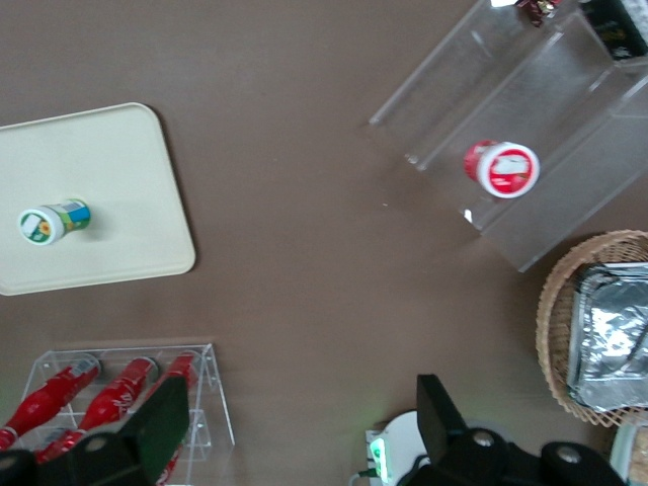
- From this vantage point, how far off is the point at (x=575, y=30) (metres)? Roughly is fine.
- It's roughly 0.49 m from the lens.
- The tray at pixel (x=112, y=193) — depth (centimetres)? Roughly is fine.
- 61 cm, roughly.
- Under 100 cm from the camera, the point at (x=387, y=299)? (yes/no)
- yes
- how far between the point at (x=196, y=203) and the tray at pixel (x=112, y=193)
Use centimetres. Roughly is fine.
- Around 13 cm.
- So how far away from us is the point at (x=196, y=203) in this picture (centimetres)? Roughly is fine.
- Maybe 60 cm.
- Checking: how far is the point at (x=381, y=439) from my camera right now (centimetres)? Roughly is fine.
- I'd estimate 69 cm.
